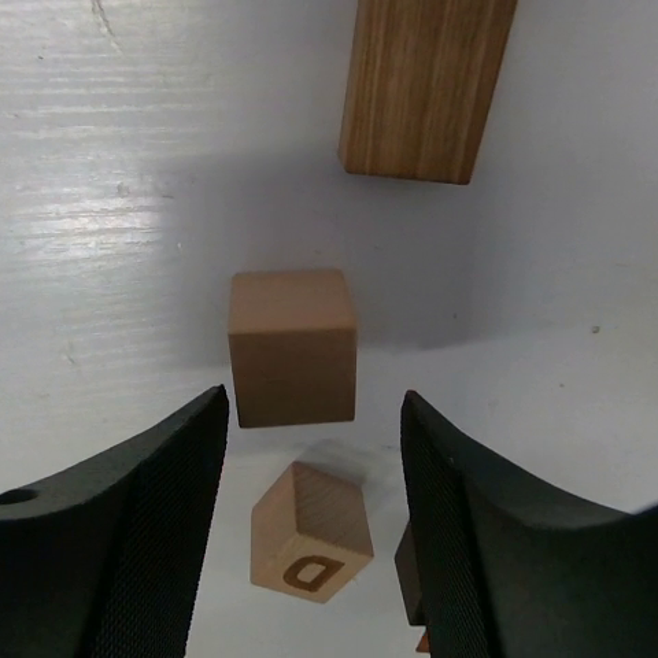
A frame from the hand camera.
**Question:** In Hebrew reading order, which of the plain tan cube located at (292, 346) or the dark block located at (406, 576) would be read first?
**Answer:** the dark block

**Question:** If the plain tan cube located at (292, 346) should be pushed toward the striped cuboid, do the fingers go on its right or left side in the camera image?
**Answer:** left

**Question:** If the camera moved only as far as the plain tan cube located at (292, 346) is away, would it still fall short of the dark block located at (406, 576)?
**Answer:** yes

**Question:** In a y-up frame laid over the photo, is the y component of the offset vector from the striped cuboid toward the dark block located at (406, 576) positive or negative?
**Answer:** negative

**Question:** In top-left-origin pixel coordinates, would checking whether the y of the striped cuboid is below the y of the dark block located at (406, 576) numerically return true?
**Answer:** yes

